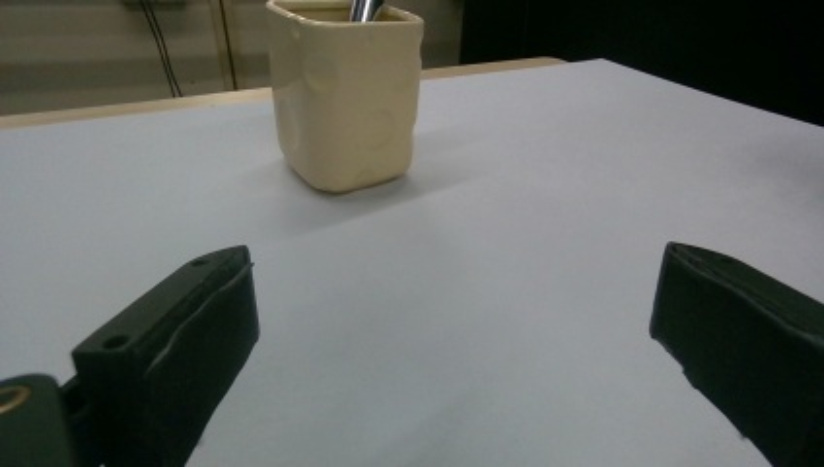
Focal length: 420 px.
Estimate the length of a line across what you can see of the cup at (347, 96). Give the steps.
Actual size ≈ 9.7 cm
Endpoints: (273, 96), (418, 96)
Size in the image = 418 − 273 = 145 px
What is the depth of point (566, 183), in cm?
33.5
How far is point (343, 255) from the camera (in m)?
0.24
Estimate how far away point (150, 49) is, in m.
1.22
